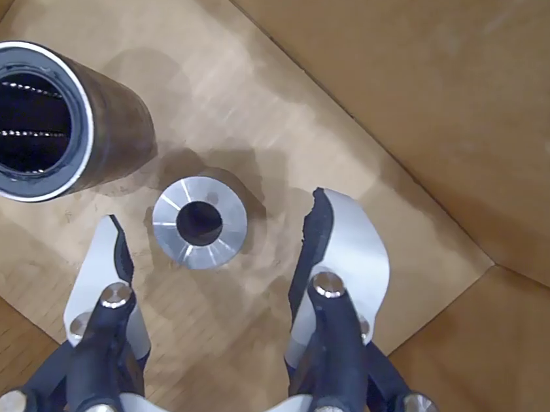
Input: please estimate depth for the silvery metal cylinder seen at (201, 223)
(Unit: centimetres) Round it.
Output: Approximately 13 cm.
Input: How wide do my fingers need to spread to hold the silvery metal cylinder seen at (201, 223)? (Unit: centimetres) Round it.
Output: Approximately 4 cm.
